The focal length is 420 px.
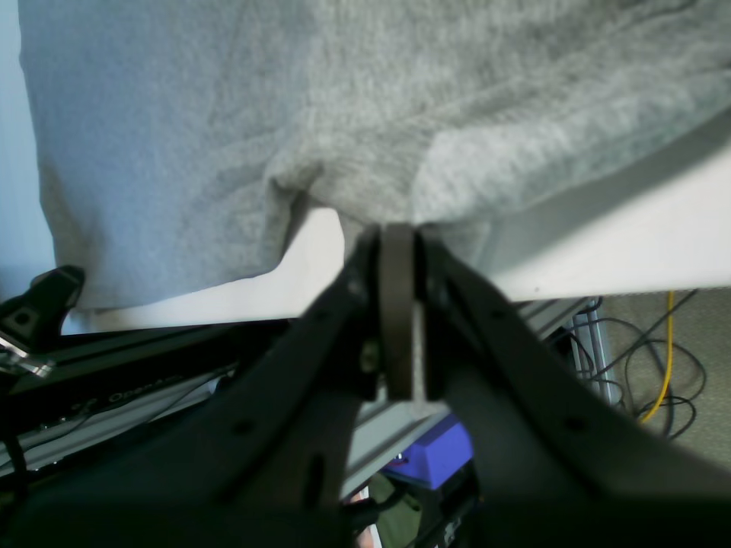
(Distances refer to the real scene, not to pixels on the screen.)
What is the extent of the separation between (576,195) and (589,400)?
0.317 ft

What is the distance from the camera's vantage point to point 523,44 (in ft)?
0.45

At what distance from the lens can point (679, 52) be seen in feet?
0.31

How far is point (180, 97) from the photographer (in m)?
0.29

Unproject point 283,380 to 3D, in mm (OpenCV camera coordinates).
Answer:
(-13, 17, 69)

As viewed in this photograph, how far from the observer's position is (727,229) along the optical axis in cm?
10.8

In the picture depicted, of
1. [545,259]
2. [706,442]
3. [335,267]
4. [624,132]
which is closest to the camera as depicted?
[624,132]

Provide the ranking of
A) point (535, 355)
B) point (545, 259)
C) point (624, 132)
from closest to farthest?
point (535, 355) → point (624, 132) → point (545, 259)

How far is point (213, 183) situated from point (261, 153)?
0.181 ft

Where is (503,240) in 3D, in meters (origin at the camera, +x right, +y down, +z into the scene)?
(0.053, -0.013, 0.154)

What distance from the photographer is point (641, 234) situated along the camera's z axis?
123mm

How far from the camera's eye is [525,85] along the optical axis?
137 millimetres

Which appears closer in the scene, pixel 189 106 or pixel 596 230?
pixel 596 230

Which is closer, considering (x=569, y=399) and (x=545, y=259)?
(x=569, y=399)

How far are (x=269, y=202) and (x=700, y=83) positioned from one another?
193mm

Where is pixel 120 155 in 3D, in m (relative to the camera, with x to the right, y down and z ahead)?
(-0.201, -0.098, 0.370)

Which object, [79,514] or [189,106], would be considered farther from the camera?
[189,106]

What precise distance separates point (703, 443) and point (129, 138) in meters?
0.96

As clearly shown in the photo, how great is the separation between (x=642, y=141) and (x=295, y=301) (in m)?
0.19

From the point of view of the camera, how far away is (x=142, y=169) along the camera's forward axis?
0.35 meters

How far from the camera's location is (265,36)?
0.729ft

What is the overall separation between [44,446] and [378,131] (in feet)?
3.55

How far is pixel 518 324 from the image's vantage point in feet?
0.25
